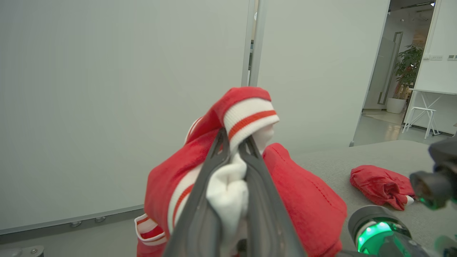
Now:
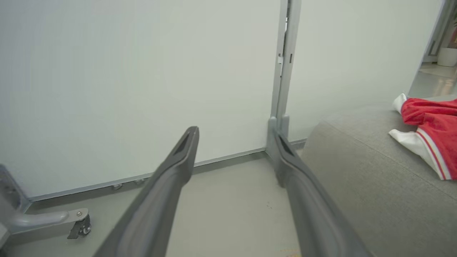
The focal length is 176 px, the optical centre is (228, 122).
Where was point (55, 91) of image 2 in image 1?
[33, 129]
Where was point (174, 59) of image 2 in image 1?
[148, 107]
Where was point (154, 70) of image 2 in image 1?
[130, 115]
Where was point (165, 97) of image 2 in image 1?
[136, 138]
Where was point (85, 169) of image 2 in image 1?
[46, 204]
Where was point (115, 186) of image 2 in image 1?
[74, 223]
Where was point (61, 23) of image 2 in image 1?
[51, 72]
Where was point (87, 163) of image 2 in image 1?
[50, 198]
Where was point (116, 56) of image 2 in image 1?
[96, 102]
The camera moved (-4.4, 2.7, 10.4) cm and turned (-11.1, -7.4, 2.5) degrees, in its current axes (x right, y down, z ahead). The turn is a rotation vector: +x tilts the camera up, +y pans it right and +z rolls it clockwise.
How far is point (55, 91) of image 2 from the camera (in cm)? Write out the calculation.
Same point in image 1: (33, 129)
Lens distortion: too large to triangulate
Estimated depth ≈ 47.1 cm
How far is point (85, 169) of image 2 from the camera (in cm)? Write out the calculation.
Same point in image 1: (46, 204)
Lens distortion: too large to triangulate
Estimated depth ≈ 59.1 cm
